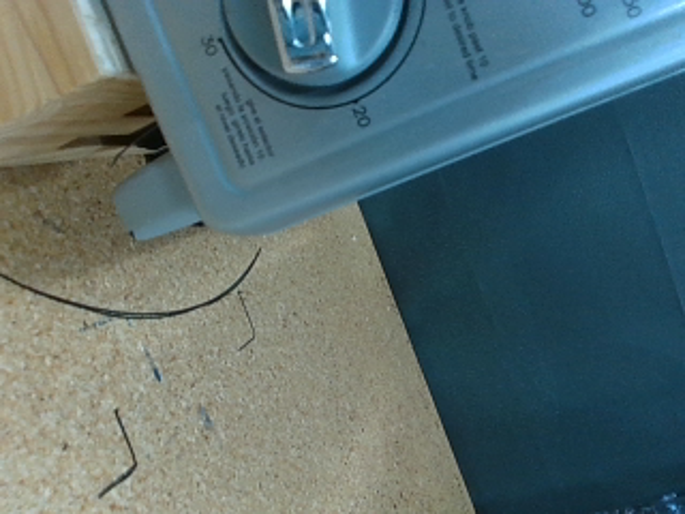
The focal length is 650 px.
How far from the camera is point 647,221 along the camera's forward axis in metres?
0.449

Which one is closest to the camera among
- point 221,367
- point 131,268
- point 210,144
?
point 210,144

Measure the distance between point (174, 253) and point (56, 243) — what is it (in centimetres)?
6.0

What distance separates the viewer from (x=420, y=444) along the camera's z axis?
0.464 m

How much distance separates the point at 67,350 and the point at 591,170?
36.9 centimetres

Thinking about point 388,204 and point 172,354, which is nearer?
point 172,354

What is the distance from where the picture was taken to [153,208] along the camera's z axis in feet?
0.544

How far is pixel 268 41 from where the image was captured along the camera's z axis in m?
0.130

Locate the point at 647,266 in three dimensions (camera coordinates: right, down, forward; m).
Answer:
(0.203, 0.009, 0.455)

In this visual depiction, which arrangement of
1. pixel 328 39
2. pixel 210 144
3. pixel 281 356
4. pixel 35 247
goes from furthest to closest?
pixel 281 356 > pixel 35 247 > pixel 210 144 > pixel 328 39

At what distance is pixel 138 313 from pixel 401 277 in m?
0.304

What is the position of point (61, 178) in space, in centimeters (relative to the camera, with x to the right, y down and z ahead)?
(-9.6, -2.5, 21.7)

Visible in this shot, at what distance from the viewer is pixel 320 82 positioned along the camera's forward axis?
13.3cm

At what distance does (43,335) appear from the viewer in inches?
7.46

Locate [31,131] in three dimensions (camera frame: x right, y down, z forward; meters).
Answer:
(-0.081, -0.031, 0.165)

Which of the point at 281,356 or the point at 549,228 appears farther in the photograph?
the point at 549,228

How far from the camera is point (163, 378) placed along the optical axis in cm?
23.1

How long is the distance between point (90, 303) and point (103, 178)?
0.050 metres

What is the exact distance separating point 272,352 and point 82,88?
183 mm

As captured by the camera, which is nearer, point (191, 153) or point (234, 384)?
point (191, 153)

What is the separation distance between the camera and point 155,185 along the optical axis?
16.3cm

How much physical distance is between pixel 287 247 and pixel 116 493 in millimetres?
186

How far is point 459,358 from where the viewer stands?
1.684 feet
